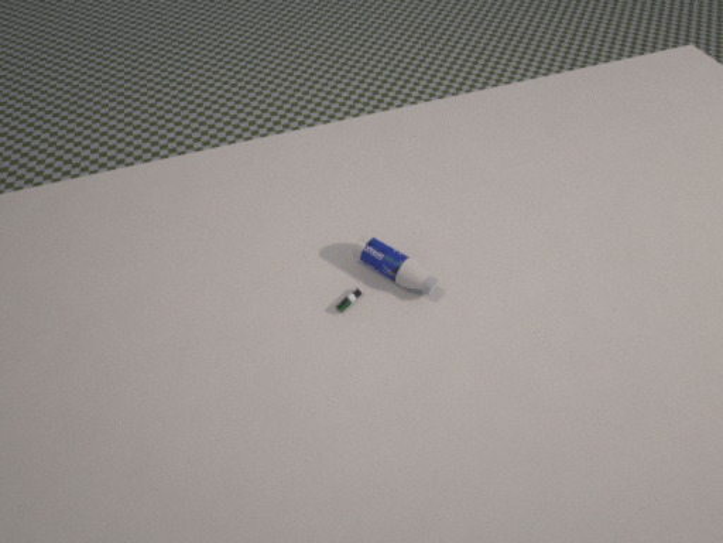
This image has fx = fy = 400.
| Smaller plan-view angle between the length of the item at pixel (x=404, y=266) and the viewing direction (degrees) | 53 |
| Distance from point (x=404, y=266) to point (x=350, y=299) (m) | 0.101 |
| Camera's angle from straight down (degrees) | 33 |
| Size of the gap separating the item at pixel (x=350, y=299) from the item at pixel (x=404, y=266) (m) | 0.042 |
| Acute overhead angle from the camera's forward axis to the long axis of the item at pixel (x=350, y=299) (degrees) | 44 |
